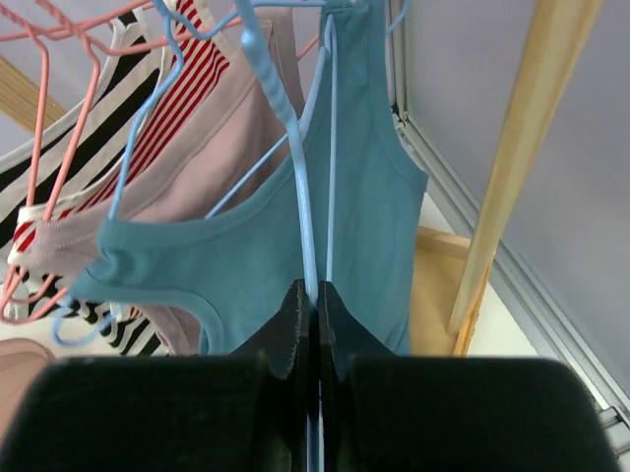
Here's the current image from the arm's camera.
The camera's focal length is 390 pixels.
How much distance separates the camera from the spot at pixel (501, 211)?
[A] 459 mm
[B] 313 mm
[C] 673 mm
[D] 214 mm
D
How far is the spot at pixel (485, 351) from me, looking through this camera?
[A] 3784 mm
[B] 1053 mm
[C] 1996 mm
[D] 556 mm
D
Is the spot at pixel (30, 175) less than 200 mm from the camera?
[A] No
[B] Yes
A
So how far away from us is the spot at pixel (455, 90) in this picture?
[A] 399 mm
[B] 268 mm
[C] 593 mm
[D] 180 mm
C
